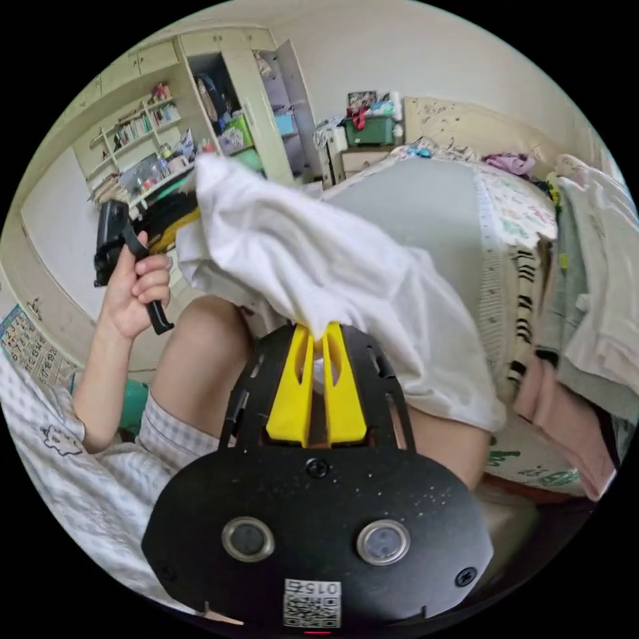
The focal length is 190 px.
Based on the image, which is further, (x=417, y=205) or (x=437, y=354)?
(x=417, y=205)

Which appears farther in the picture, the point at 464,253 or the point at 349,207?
the point at 349,207

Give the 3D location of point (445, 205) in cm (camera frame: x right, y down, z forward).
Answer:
(38.0, -35.8, 42.8)

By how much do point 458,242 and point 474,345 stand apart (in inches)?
9.89

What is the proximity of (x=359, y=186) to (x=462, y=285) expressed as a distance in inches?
24.21

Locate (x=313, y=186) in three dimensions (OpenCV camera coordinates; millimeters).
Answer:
(-99, -1749, 2038)

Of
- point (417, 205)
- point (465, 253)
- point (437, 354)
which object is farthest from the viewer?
point (417, 205)

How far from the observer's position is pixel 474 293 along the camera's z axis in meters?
0.23

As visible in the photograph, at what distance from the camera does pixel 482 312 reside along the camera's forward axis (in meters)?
0.21

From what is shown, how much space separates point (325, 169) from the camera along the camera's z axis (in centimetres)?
203.6

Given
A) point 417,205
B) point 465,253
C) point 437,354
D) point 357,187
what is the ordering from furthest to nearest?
point 357,187 > point 417,205 > point 465,253 > point 437,354

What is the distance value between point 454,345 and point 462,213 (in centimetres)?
45.6

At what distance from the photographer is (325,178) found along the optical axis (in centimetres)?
214.6

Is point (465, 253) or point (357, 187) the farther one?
point (357, 187)

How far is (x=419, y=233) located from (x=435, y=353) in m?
0.28

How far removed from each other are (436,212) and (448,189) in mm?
313

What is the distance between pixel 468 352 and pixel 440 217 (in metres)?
0.38

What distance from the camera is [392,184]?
0.59 meters

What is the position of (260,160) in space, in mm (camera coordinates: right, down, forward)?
(-844, -2266, 1955)

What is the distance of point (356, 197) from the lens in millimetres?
543

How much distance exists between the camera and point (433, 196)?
476mm

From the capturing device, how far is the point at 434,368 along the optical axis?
0.20 metres

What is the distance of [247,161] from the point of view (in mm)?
1843
